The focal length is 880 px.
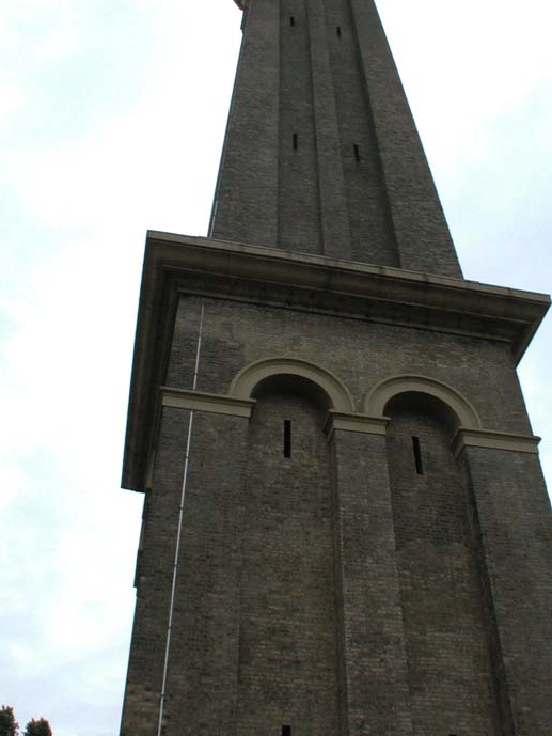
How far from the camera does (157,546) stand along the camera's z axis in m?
14.8

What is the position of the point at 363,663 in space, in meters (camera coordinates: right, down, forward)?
(1.42, 4.79, 14.32)

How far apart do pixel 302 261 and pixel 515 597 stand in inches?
328

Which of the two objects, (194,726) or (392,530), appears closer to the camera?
(194,726)

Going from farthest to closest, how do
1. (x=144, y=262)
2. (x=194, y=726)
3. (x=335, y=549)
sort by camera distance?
1. (x=144, y=262)
2. (x=335, y=549)
3. (x=194, y=726)

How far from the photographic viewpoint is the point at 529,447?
59.2 feet

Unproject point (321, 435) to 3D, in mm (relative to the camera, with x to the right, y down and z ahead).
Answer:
(934, 1366, 17921)

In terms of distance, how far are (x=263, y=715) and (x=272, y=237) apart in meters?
11.9

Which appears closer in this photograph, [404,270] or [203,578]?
[203,578]

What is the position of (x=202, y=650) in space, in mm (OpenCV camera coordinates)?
(-1147, 4397, 13878)

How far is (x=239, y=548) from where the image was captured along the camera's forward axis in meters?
15.3

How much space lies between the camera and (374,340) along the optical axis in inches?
761

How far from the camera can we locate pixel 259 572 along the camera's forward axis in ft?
50.9

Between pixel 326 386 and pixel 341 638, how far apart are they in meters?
5.32

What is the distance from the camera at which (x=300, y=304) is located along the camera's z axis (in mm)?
19460

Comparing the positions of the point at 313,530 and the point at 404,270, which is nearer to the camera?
the point at 313,530

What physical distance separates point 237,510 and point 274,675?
2.89 meters

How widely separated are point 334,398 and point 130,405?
21.7 feet

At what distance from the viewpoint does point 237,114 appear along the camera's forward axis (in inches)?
1019

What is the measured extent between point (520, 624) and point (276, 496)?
194 inches

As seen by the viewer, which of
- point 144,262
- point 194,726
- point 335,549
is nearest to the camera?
point 194,726

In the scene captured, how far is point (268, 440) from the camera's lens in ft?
57.5

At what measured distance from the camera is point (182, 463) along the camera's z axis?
16.1 metres
